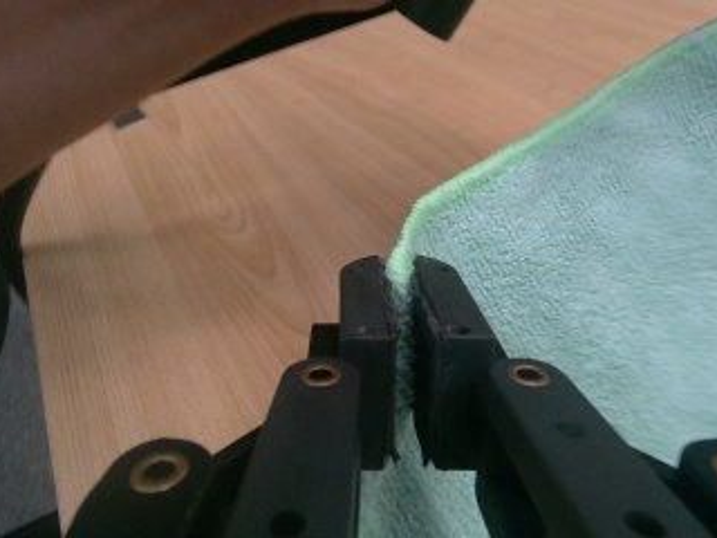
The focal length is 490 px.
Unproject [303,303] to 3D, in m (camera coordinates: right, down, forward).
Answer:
(-0.023, 0.014, 0.202)

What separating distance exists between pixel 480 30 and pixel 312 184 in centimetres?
21.8

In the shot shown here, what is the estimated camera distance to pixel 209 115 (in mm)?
324

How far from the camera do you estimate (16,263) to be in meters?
0.245

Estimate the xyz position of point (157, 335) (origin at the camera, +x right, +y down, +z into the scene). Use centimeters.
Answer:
(-8.2, 2.7, 19.8)

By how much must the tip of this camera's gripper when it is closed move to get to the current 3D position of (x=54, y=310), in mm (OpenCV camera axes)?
(-143, 12, 102)

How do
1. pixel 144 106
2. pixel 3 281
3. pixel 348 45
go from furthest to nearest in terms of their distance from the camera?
pixel 348 45 → pixel 144 106 → pixel 3 281

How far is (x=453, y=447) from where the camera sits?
7.7 cm

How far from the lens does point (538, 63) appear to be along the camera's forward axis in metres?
0.327

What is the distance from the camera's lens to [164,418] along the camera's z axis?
0.172 m

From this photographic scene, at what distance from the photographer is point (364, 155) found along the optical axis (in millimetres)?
272

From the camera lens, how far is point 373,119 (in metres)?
0.299

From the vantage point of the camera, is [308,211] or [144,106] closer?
[308,211]

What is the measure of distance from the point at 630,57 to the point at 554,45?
5.1cm

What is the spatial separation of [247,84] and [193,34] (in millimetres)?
210

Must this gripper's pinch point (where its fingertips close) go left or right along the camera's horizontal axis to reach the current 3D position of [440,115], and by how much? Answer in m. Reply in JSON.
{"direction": "right", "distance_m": 0.042}

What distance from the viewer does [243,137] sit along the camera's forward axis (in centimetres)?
29.9

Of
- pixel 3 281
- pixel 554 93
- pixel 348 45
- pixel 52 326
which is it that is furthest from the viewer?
pixel 348 45

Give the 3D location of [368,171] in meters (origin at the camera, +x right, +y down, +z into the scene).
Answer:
(0.005, -0.052, 0.261)

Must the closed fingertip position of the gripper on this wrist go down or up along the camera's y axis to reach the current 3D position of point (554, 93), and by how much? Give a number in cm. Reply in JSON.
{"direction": "up", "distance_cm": 11.4}

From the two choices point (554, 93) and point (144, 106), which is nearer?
point (554, 93)

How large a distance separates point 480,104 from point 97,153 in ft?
0.794

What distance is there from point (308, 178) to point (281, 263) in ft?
0.209

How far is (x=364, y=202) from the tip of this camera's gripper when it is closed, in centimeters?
13.7

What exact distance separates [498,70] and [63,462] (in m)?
0.322

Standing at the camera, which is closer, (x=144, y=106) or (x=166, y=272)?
(x=166, y=272)

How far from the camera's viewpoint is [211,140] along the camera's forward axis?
0.302 meters
